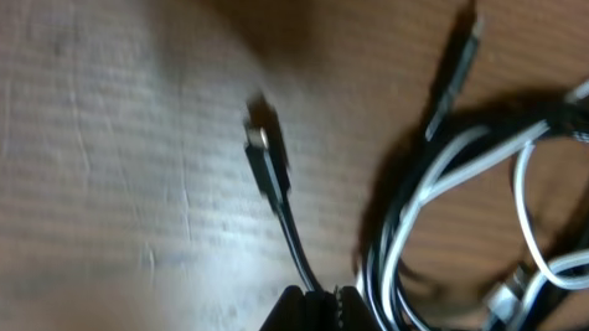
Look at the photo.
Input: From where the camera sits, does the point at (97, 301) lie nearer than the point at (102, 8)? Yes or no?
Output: No.
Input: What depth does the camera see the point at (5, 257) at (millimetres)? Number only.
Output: 145
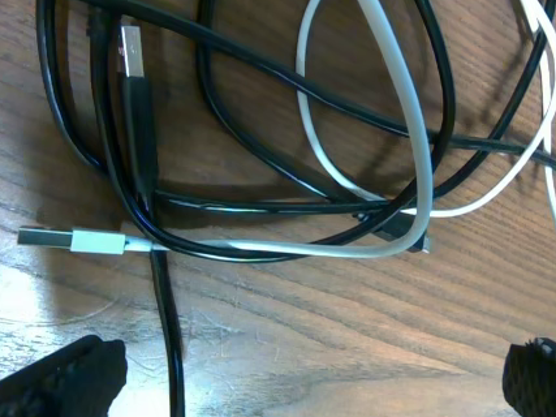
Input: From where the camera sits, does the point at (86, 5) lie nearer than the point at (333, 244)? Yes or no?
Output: Yes.
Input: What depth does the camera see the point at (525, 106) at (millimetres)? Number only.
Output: 169
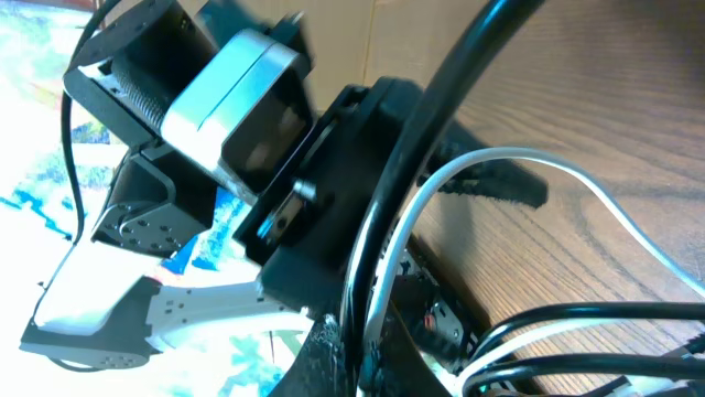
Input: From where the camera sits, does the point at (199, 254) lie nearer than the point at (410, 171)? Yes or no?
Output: No.
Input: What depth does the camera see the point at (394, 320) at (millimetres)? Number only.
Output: 76
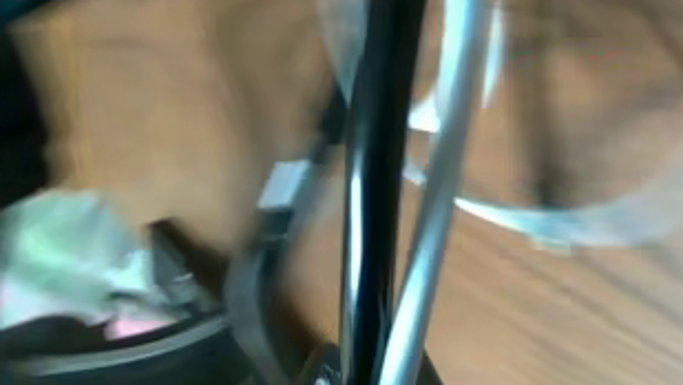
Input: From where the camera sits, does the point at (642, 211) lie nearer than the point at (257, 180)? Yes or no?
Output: Yes.
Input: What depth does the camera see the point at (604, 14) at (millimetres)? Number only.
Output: 211
